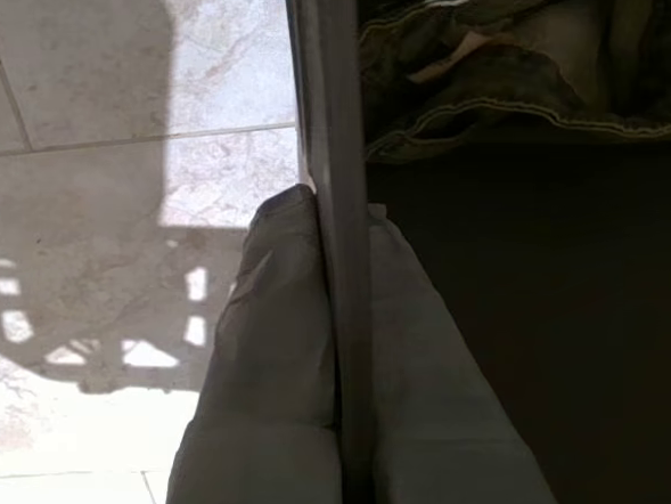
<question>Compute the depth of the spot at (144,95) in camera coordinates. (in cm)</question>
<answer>43.8 cm.</answer>
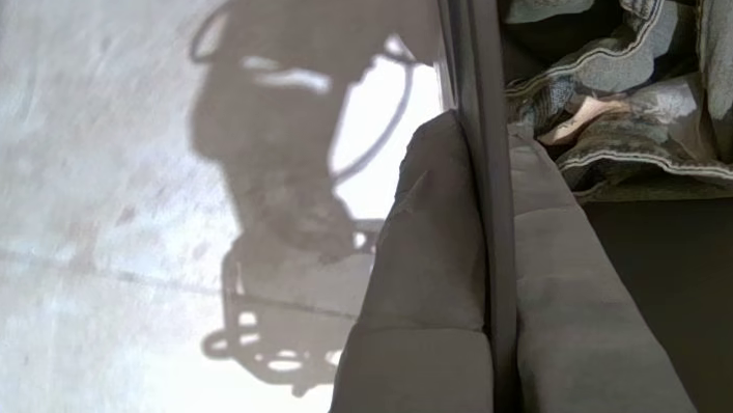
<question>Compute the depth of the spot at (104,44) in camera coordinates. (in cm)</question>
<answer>61.0 cm.</answer>
